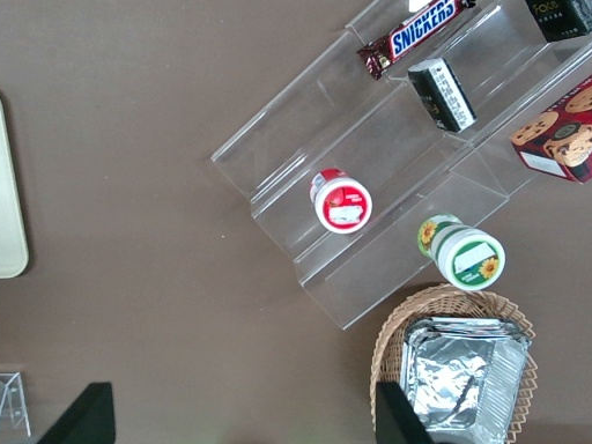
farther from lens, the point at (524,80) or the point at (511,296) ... the point at (511,296)
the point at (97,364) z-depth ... 65.2 cm
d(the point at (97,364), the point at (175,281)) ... 17.6 cm
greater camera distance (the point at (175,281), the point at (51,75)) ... the point at (175,281)
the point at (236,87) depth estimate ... 55.5 cm
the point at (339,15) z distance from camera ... 54.3 cm
